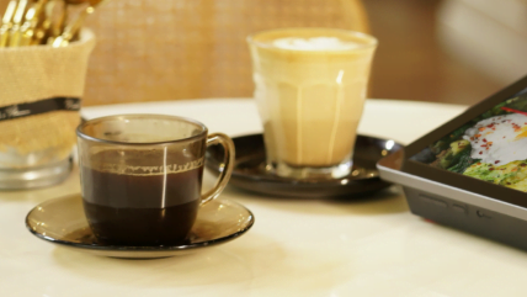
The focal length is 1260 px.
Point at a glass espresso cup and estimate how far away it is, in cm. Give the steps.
Pixel: (145, 176)
Edge pixels: (81, 196), (233, 149)
Apparent size = sqrt((233 - 81)**2 + (196 - 149)**2) = 159 px
Real size ~ 8.6 cm
Distance from the camera = focal length * real size / apparent size = 1260 * 8.6 / 159 = 68.2 cm
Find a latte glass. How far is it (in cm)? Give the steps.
Pixel: (310, 97)
Edge pixels: (308, 179), (313, 28)
Apparent size = sqrt((313 - 308)**2 + (179 - 28)**2) = 151 px
Real size ~ 9.9 cm
Distance from the camera = focal length * real size / apparent size = 1260 * 9.9 / 151 = 82.6 cm
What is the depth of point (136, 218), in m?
0.69
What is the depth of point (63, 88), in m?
0.82
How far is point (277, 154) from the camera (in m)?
0.85
